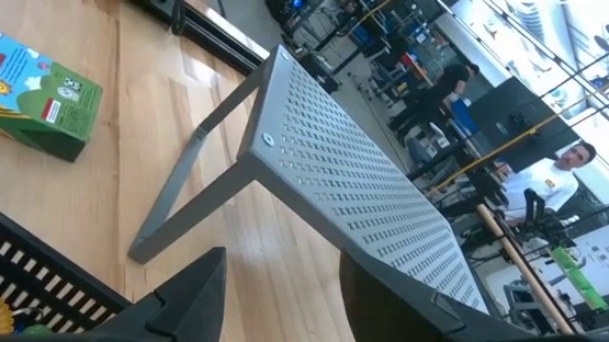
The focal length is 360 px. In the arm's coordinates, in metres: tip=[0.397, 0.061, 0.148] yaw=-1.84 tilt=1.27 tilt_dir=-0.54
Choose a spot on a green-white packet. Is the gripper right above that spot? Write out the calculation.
Green-white packet: at (12, 81)
Going straight down, the gripper lands: below the picture
Error right in the picture ≈ -0.121 m
Error up in the picture ≈ 0.166 m
Picture right, in the arm's axes = (cos(yaw), sin(yaw)) = (cos(-1.84), sin(-1.84)) = (-0.266, -0.964)
Picture up, in the arm's axes = (-sin(yaw), cos(yaw)) = (0.964, -0.266)
Move = error right * picture right + error up * picture up = -0.121 * (-0.266, -0.964) + 0.166 * (0.964, -0.266) = (0.192, 0.072) m
Goal = tip + move = (0.397, 0.061) + (0.192, 0.072) = (0.589, 0.133) m
Length of the move = sqrt(0.192^2 + 0.072^2) = 0.205 m
Lined up (within 0.02 m)? 0.205 >= 0.02, so no
